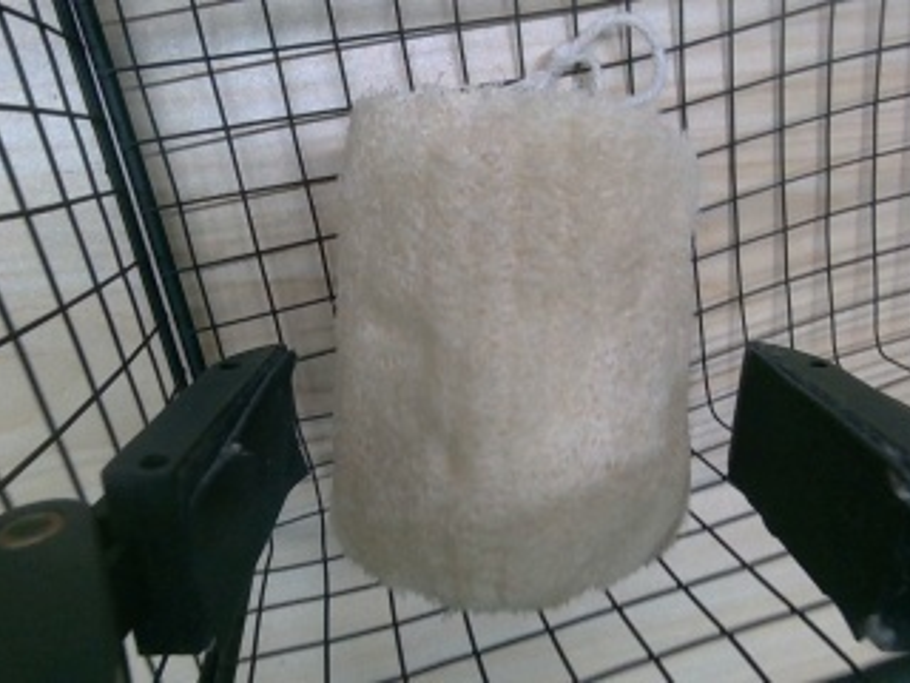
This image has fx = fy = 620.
Q1. I'm curious how wide the cream loofah sponge @ (507, 342) is.
A1. ~0.056 m

Q2. At what distance from the camera does the cream loofah sponge @ (507, 342) appear?
A2. ~0.087 m

